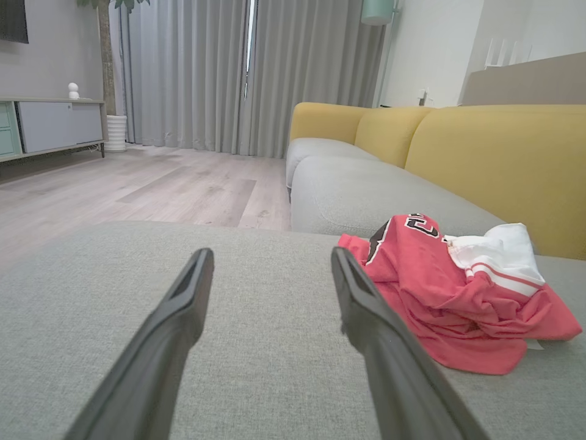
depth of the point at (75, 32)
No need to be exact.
Close to 2.54 m.

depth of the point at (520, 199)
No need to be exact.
Close to 0.88 m.

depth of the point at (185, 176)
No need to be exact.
Close to 2.30 m.

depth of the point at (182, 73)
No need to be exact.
Close to 3.40 m.

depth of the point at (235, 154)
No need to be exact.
Close to 3.54 m.

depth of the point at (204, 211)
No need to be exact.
Close to 1.62 m.

